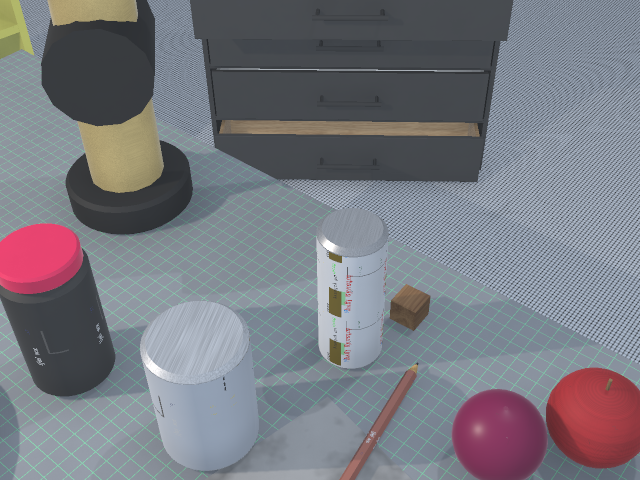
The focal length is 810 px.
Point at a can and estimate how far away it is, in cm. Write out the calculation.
Location: (351, 286)
Endpoints: (317, 288), (385, 288)
Apparent span = 385 - 317 = 68 px
Real span ≈ 5.2 cm
Depth = focal length × real span / apparent span = 810 × 5.2 / 68 = 61.9 cm
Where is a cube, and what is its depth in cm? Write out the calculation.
Location: (409, 307)
Endpoints: (401, 324), (418, 290)
Apparent span = √((418 - 401)² + (324 - 290)²) = 38 px
Real span ≈ 3.3 cm
Depth = focal length × real span / apparent span = 810 × 3.3 / 38 = 70.3 cm
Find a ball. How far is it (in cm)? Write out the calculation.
Location: (499, 436)
Endpoints: (452, 434), (546, 434)
Apparent span = 546 - 452 = 94 px
Real span ≈ 6.3 cm
Depth = focal length × real span / apparent span = 810 × 6.3 / 94 = 54.3 cm
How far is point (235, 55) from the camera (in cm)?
178.5
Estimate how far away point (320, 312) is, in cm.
63.6
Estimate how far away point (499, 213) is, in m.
1.864
